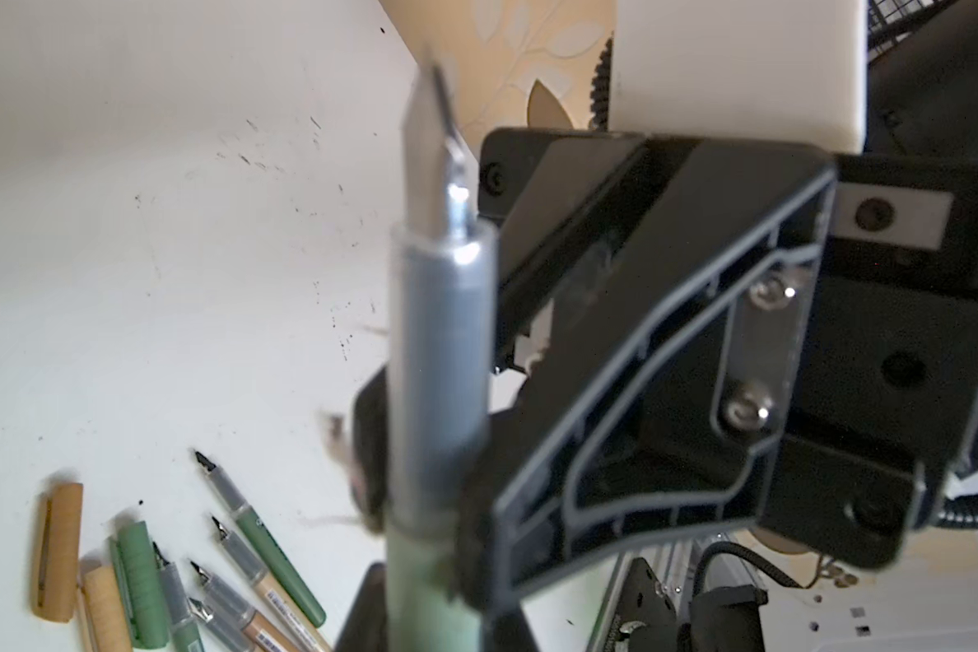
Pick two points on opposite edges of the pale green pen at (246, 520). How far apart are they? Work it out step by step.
Real size ≈ 12.2 cm
Opposite edges: (198, 451), (320, 626)
Size in pixels = √((320 − 198)² + (626 − 451)²) = 213 px
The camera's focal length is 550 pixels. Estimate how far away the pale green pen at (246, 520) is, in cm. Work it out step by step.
Depth = focal length × real size ÷ size in pixels = 550 × 12.2 ÷ 213 = 31.5 cm
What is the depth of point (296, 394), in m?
0.392
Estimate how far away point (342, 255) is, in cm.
47.5
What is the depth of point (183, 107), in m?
0.430
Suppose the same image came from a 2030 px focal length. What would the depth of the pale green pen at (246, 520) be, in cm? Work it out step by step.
Depth = focal length × real size ÷ size in pixels = 2030 × 12.2 ÷ 213 = 116.3 cm
